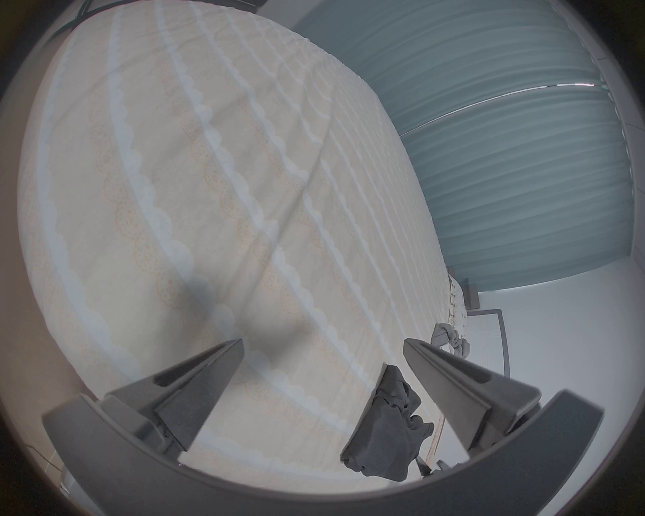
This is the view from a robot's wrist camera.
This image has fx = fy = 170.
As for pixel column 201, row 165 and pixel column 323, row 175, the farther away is pixel column 323, row 175.
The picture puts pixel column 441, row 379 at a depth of 5.5 centimetres.
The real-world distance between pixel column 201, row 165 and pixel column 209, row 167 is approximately 0.7 centimetres.
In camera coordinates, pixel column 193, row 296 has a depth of 10.4 centimetres.
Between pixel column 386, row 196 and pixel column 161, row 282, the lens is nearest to pixel column 161, row 282.
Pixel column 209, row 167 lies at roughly 12.2 centimetres from the camera.
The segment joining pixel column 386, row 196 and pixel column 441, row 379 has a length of 43.0 centimetres.
